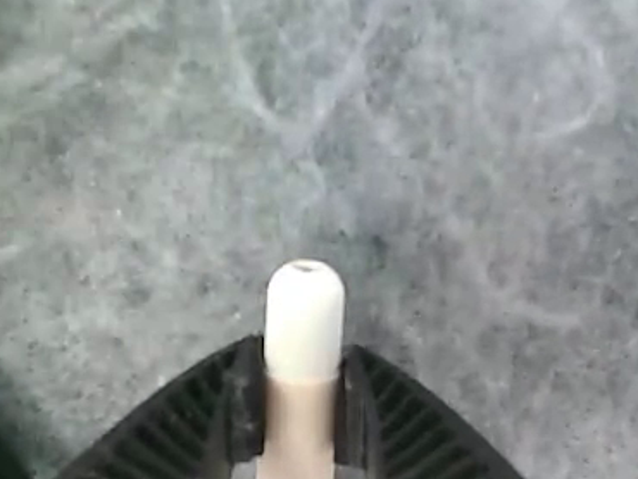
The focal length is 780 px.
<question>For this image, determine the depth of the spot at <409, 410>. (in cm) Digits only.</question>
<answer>11.2</answer>
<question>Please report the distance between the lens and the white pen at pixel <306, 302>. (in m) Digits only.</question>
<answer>0.116</answer>
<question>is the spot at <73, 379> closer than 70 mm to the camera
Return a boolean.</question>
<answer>False</answer>
